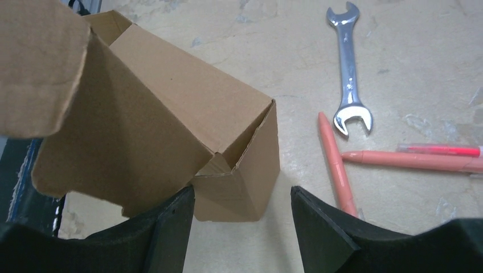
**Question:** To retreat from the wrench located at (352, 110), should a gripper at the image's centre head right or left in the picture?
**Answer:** left

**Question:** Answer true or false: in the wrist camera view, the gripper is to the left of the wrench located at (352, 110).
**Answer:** true

